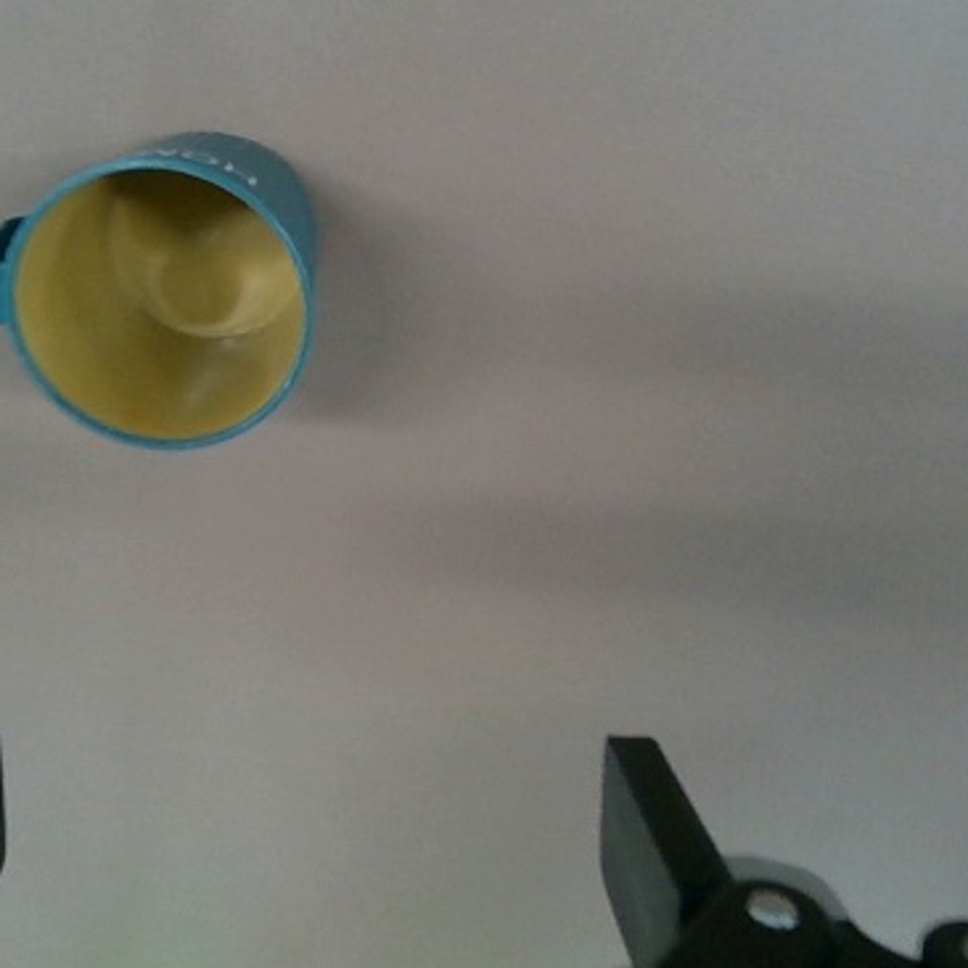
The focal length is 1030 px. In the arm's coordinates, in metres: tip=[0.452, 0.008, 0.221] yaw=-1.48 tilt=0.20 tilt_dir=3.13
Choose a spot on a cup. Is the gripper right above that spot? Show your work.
Cup: pixel (165, 302)
Where the gripper would land: (357, 352)
Gap right in the picture: about -0.067 m
Gap up in the picture: about 0.022 m
Picture right, in the arm's axes = (cos(yaw), sin(yaw)) = (cos(-1.48), sin(-1.48)) = (0.091, -0.996)
Picture up, in the arm's axes = (-sin(yaw), cos(yaw)) = (0.996, 0.091)
Move = gap right * picture right + gap up * picture up = -0.067 * (0.091, -0.996) + 0.022 * (0.996, 0.091) = (0.016, 0.069) m
Goal = tip + move = (0.452, 0.008) + (0.016, 0.069) = (0.468, 0.077) m
Distance to move = sqrt(0.016^2 + 0.069^2) = 0.071 m
Lined up (within 0.02 m)? 0.071 >= 0.02, so no
